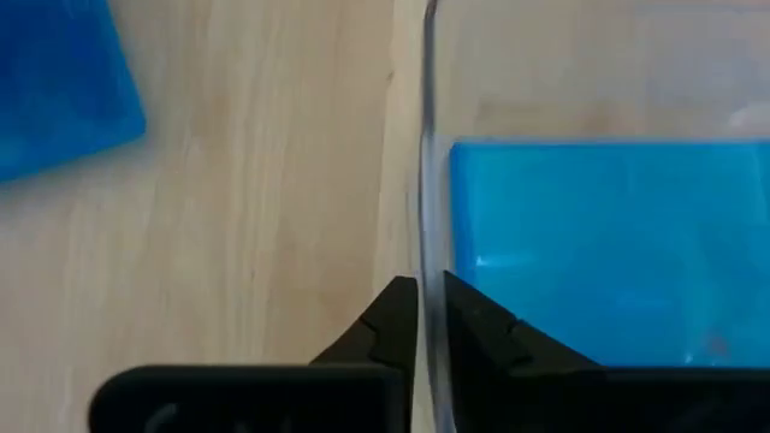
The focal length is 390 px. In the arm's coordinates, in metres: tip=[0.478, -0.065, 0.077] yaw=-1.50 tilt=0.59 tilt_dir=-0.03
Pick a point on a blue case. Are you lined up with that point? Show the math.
Blue case: pixel (70, 110)
Spot straight below the gripper: (400, 293)
Error right in the picture ≈ -0.156 m
Error up in the picture ≈ 0.084 m
Picture right, in the arm's axes = (cos(yaw), sin(yaw)) = (cos(-1.50), sin(-1.50)) = (0.071, -0.997)
Picture up, in the arm's axes = (-sin(yaw), cos(yaw)) = (0.997, 0.071)
Move = error right * picture right + error up * picture up = -0.156 * (0.071, -0.997) + 0.084 * (0.997, 0.071) = (0.073, 0.161) m
Goal = tip + move = (0.478, -0.065) + (0.073, 0.161) = (0.551, 0.096) m
Distance to move = sqrt(0.073^2 + 0.161^2) = 0.177 m
Lined up (within 0.02 m)? 0.177 >= 0.02, so no
